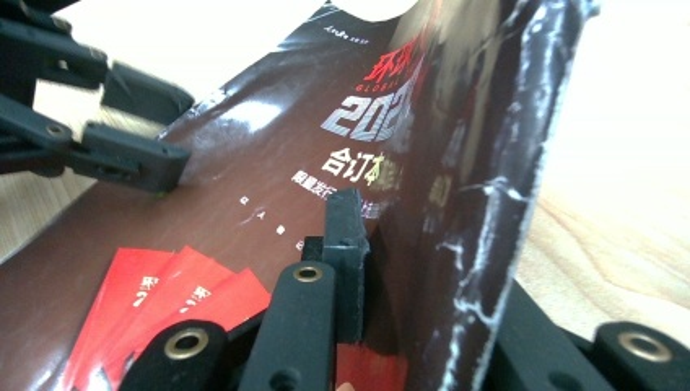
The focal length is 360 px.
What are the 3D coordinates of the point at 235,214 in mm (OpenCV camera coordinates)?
(-50, 9, 162)

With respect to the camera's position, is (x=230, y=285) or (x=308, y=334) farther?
(x=230, y=285)

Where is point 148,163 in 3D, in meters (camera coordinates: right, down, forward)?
(-0.085, -0.014, 0.154)

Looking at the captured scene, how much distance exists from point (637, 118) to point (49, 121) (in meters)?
0.238

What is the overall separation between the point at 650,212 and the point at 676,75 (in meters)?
0.084

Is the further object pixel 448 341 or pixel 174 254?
pixel 174 254

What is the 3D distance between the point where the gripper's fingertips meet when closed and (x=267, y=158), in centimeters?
8.3

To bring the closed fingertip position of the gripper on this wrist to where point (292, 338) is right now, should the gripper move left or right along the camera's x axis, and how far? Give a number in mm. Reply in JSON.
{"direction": "left", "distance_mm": 16}

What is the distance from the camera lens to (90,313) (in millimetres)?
144

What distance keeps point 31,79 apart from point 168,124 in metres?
0.058

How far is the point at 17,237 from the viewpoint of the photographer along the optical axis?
0.579 feet

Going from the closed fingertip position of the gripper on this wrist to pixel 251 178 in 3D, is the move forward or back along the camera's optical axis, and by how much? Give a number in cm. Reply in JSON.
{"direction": "forward", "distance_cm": 6.0}

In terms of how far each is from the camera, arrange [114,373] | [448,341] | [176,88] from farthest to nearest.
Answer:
[176,88] > [114,373] > [448,341]

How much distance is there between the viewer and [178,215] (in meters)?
0.166

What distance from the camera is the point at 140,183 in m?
0.160

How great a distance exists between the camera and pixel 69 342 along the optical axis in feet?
0.452

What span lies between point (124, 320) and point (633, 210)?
20.1 cm

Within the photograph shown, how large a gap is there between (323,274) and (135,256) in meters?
0.125

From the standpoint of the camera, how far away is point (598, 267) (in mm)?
122

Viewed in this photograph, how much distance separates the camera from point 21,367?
0.443 ft

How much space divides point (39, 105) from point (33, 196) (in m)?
0.085

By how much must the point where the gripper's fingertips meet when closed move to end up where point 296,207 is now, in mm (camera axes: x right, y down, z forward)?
(-29, -1, 39)

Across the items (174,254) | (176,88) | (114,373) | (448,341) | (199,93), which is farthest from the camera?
(199,93)

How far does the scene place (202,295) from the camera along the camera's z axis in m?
0.140

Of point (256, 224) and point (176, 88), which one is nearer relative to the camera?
point (256, 224)

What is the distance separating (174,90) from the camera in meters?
0.186

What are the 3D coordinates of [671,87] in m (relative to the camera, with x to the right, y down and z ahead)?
(0.151, -0.050, 0.162)
